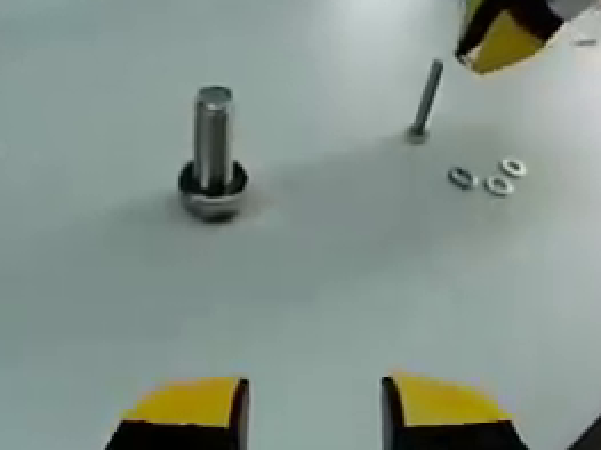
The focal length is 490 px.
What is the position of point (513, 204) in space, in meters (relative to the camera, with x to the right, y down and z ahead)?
(0.140, -0.011, 0.298)

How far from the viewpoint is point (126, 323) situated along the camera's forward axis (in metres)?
0.203

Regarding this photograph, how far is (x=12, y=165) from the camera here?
0.257 metres

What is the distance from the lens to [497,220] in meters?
0.285

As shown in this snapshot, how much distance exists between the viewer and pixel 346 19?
0.477 metres

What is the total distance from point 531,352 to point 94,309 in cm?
20.9

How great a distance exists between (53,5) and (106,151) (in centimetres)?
27.3

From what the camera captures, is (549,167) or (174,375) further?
(549,167)

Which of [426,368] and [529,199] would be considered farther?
[529,199]

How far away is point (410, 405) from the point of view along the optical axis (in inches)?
3.84

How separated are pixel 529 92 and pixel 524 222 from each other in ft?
0.677

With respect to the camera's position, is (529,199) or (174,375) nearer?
(174,375)

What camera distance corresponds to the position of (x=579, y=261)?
0.268 metres

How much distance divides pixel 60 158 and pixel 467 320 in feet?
0.814

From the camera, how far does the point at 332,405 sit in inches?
7.53

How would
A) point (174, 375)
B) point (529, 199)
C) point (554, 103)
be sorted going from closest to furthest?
point (174, 375) → point (529, 199) → point (554, 103)

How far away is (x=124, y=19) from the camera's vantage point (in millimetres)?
413

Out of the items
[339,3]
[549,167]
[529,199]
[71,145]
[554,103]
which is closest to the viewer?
[71,145]

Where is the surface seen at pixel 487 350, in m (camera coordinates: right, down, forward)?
(0.090, 0.063, 0.218)

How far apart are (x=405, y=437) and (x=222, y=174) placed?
0.577 feet

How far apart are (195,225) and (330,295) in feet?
0.259

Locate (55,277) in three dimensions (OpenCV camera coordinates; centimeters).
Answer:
(-11.7, 2.8, 21.2)

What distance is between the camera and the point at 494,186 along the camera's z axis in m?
0.310
